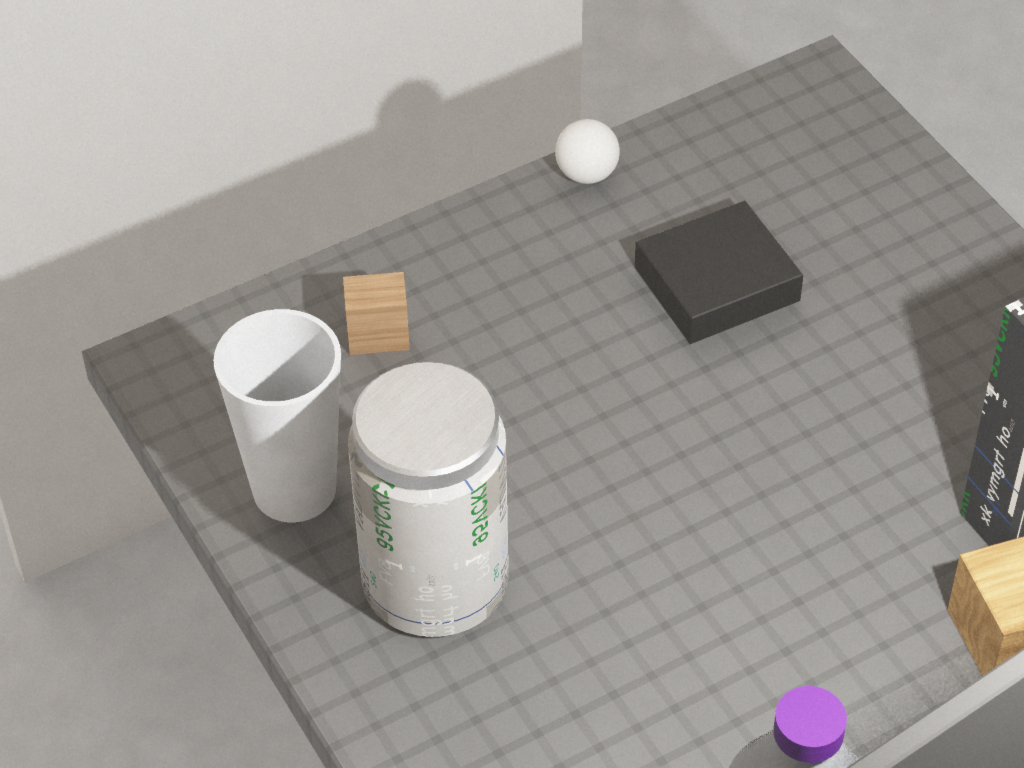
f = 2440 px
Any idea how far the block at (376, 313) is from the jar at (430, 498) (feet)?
0.7 feet

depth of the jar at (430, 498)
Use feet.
4.0 feet

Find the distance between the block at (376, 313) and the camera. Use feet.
4.6 feet

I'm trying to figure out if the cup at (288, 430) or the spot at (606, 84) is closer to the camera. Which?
The cup at (288, 430)

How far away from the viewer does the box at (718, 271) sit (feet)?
4.7 feet

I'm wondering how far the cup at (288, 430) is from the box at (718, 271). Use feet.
1.0 feet

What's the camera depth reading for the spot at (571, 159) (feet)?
4.9 feet

